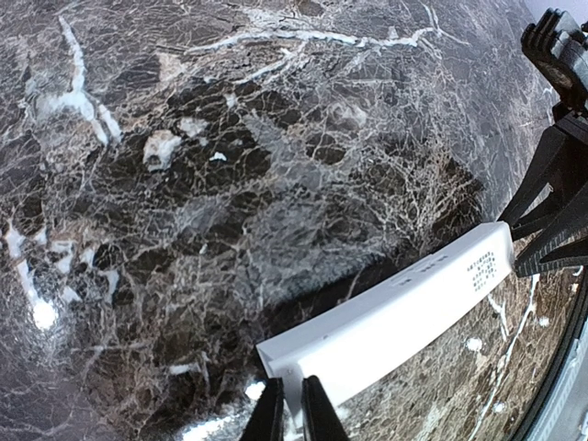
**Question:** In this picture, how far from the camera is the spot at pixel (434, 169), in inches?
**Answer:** I'd say 6 in.

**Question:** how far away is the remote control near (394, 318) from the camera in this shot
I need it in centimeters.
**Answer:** I'd estimate 11 cm.

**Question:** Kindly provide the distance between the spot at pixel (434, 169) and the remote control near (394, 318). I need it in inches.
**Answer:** roughly 4 in

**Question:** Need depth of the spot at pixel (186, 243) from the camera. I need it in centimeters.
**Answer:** It's 11 cm away.

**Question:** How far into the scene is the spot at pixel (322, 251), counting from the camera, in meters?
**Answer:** 0.13 m.

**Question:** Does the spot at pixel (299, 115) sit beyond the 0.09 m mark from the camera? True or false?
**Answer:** True

